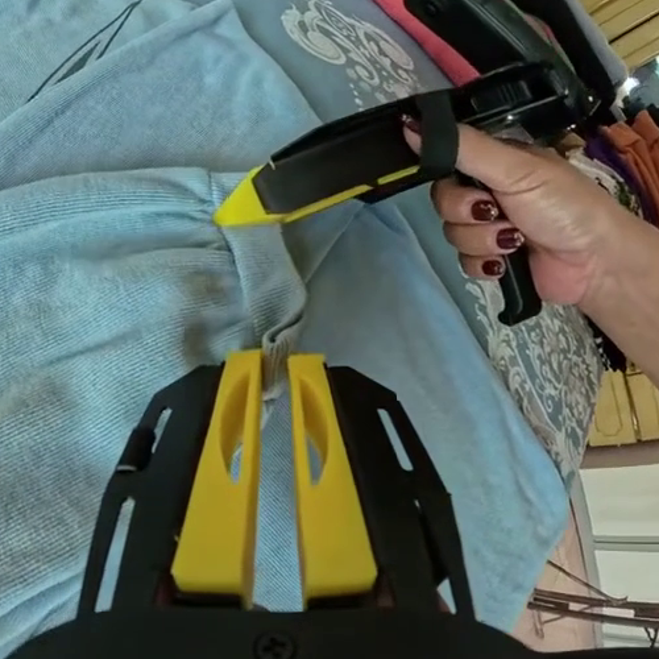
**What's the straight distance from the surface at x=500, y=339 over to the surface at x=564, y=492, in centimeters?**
about 24.6 cm

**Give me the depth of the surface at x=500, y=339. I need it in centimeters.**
about 44.9 cm

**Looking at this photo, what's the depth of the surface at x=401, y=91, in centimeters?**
about 50.3 cm

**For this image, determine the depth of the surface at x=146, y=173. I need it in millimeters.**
about 206 mm

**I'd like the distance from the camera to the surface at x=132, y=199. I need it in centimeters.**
about 19.4 cm

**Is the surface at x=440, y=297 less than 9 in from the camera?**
nope

